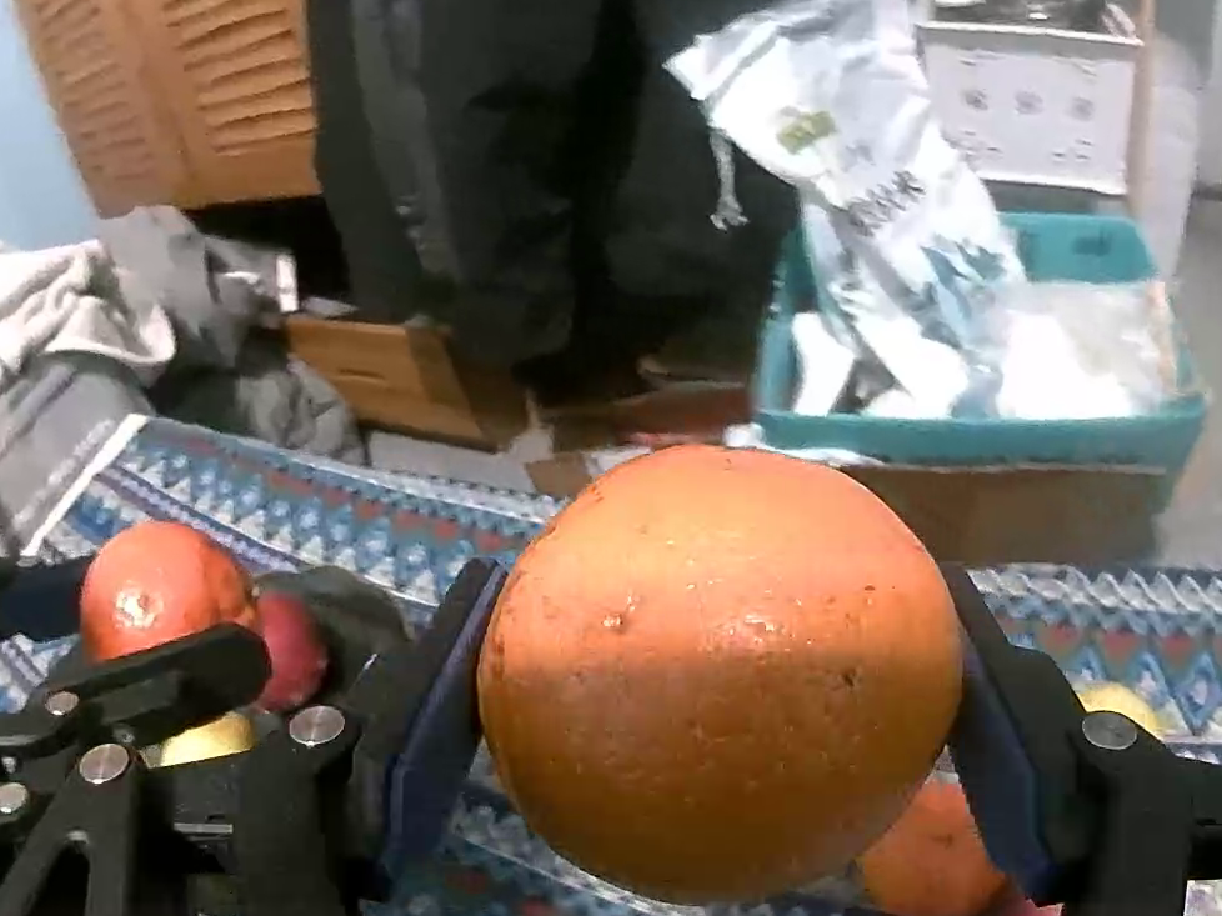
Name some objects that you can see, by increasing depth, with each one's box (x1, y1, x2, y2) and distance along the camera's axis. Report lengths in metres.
- white storage box: [921, 21, 1141, 196]; 0.668 m
- teal plastic bin: [753, 212, 1207, 487]; 0.698 m

